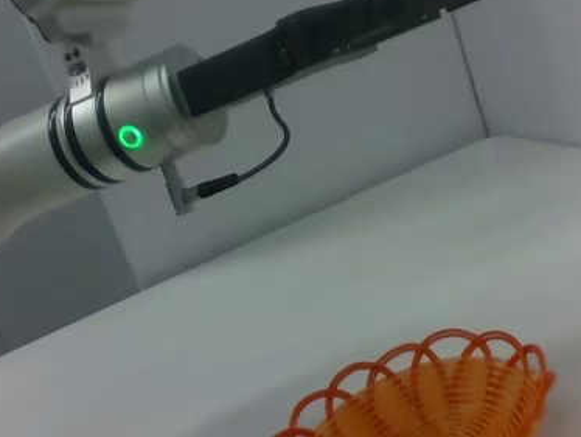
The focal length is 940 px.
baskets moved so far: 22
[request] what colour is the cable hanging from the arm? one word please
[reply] black
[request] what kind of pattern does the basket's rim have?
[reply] the rim has a row of overlapping open loops.
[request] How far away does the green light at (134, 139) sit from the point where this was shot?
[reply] Roughly 505 mm
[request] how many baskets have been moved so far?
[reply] 22 baskets have been moved so far.
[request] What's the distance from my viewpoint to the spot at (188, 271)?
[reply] Roughly 915 mm
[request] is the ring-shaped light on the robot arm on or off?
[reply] the ring light is on.
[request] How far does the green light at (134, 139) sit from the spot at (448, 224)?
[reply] Roughly 362 mm
